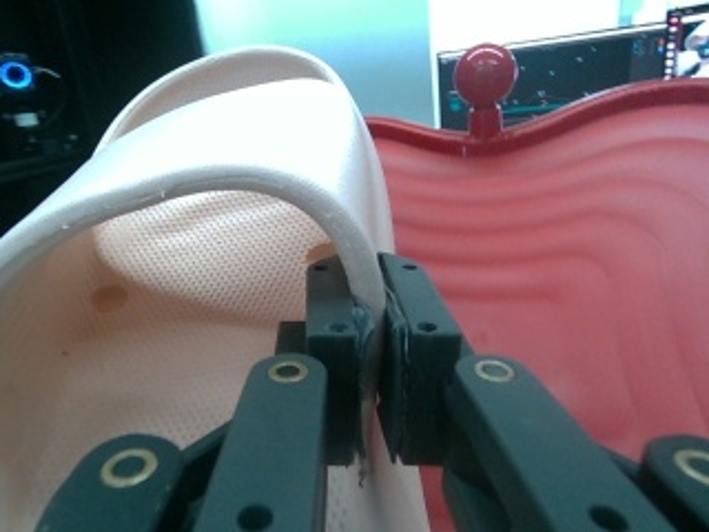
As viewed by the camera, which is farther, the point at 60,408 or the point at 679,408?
the point at 679,408

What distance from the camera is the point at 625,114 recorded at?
10.05 inches

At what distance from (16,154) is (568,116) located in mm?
1066

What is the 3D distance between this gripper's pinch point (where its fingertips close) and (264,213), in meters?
0.064

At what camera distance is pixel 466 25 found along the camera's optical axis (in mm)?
1378

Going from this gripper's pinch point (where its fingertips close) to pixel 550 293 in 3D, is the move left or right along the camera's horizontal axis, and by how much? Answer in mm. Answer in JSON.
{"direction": "right", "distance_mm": 83}

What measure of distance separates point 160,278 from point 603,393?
165mm

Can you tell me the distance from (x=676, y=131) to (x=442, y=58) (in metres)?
1.268

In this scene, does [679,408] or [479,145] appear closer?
[679,408]

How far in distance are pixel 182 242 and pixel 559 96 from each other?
1571 millimetres

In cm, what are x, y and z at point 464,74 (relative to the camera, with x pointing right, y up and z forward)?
(5.8, 10.2, 25.9)

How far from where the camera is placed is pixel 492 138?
26.7 cm

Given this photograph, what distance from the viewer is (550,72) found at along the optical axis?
145.9 centimetres

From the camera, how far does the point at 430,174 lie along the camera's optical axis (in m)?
0.267

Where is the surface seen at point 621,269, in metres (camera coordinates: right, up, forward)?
(0.112, -0.001, 0.210)

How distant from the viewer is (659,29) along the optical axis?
1418 mm

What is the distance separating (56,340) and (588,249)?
8.26 inches

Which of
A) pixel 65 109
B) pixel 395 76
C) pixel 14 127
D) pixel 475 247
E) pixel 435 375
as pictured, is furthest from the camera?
pixel 395 76

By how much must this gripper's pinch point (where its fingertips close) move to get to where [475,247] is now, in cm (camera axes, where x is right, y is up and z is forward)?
(5.7, 1.5, 12.3)

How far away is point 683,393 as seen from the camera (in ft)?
0.582

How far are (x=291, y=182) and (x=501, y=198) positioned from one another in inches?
7.26

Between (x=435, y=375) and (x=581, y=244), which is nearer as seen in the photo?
(x=435, y=375)

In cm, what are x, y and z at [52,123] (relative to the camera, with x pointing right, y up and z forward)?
(-64.9, 30.7, 98.3)

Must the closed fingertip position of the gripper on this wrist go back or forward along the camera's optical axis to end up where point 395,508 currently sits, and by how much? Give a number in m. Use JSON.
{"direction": "back", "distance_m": 0.025}

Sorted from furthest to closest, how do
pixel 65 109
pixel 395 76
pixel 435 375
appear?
pixel 395 76
pixel 65 109
pixel 435 375

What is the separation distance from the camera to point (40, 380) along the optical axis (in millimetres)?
122

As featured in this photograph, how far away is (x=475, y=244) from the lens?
237mm
